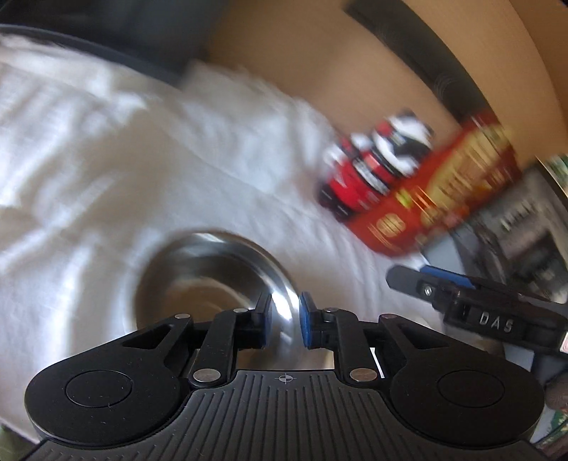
### please estimate depth for the white cloth at (89, 170)
A rough figure will do.
227 mm

### Can you tell me whether the surface at (192, 279) or the surface at (355, 206) is closer to the camera?
The surface at (192, 279)

### Where along the depth axis is the shiny steel bowl at (213, 280), counting from the camera? A rough figure will do.
280 mm

### I need to know: is the surface at (278, 96) nearer the camera than the surface at (290, 426) is?
No

### Determine whether the surface at (283, 20) or the surface at (380, 92) is closer to the camera.
The surface at (283, 20)

### How far is the surface at (95, 150) from where the picture was taken? A rough figure will do.
233 mm

